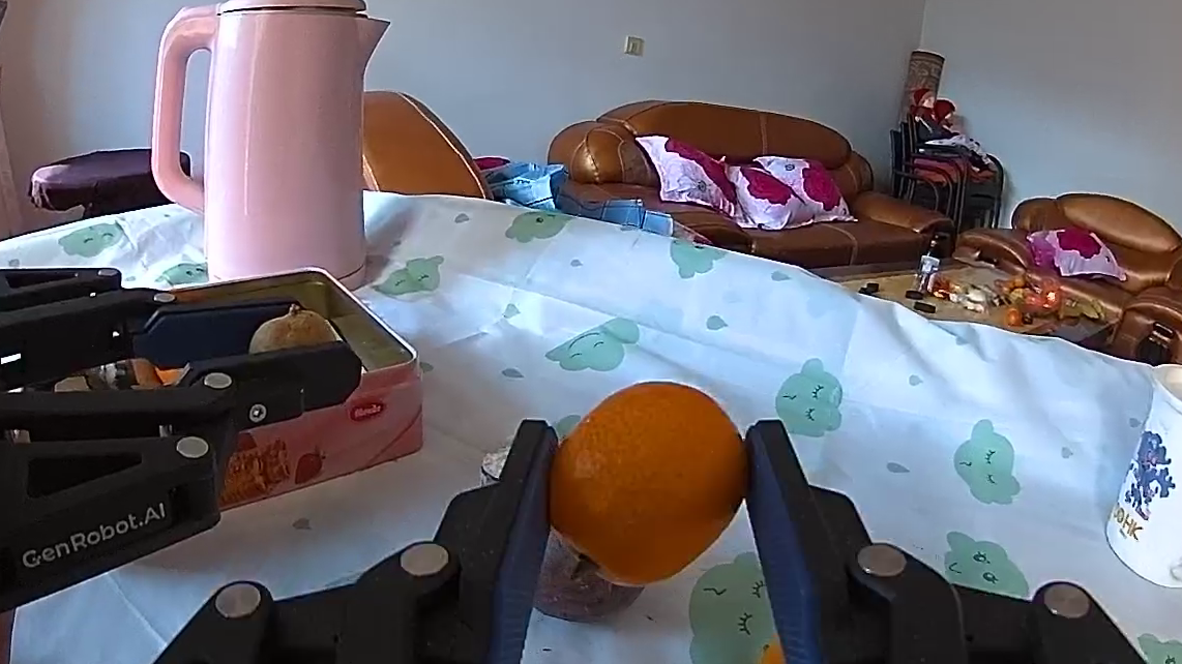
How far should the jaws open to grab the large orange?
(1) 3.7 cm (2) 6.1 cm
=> 1
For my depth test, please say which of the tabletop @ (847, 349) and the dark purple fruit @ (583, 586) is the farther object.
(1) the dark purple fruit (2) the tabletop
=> 2
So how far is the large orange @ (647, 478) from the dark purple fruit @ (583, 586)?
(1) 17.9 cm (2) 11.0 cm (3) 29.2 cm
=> 2
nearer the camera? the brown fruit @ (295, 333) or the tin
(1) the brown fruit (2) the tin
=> 1
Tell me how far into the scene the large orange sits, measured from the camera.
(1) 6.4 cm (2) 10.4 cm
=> 2
